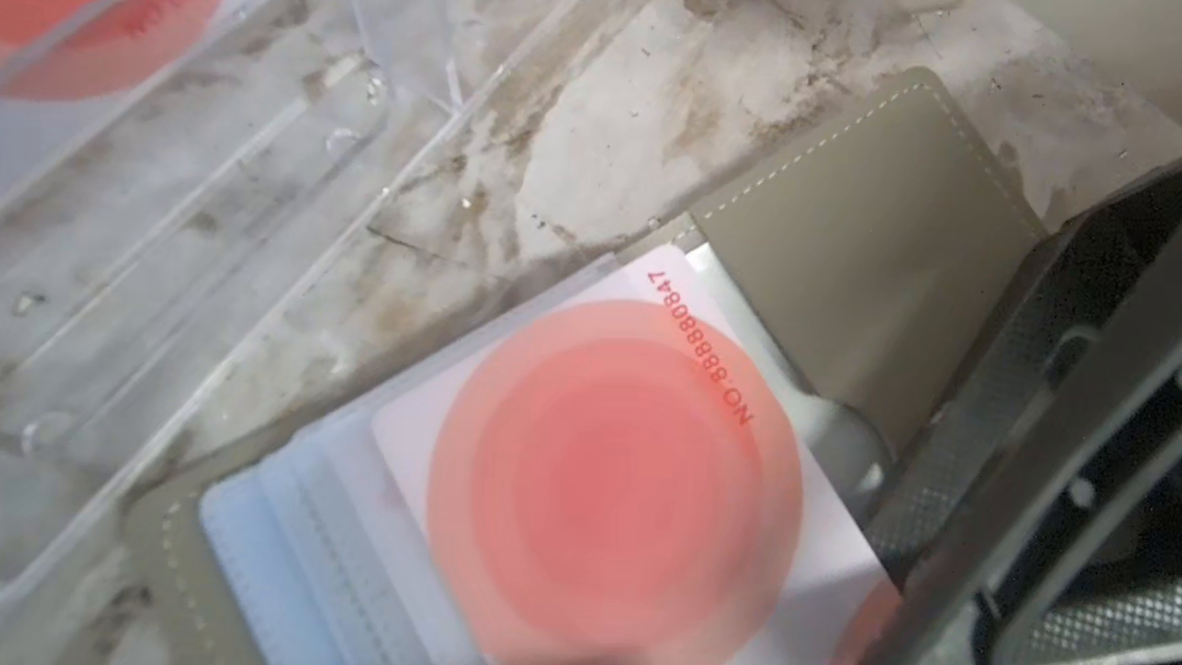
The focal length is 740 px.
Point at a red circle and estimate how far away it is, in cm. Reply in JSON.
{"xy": [618, 483], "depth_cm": 10.7}
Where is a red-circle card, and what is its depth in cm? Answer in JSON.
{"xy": [654, 556], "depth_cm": 10.5}
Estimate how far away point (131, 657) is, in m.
0.099
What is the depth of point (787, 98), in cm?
17.1
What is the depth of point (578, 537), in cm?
10.4
